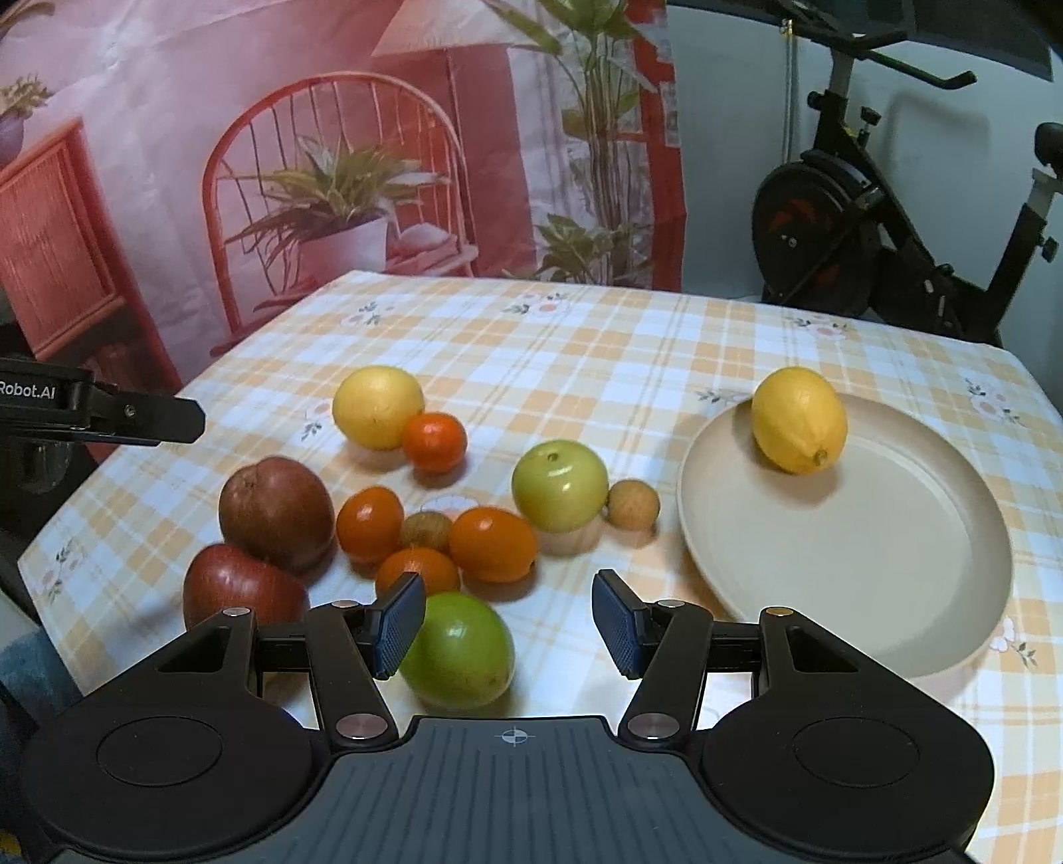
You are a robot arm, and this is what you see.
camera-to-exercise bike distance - 0.96 meters
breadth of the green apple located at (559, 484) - 0.05 meters
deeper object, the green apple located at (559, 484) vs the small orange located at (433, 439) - the small orange
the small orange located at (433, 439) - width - 0.04 meters
